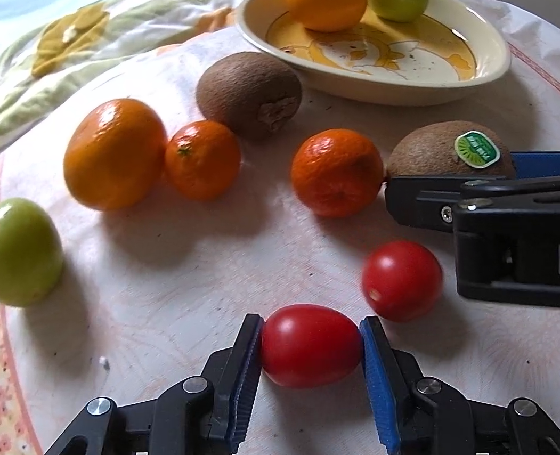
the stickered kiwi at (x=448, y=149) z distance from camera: 0.119 metres
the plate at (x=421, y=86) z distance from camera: 0.140 metres
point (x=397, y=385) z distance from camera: 0.074 metres
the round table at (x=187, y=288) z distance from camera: 0.138 metres
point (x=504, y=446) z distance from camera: 0.052 metres
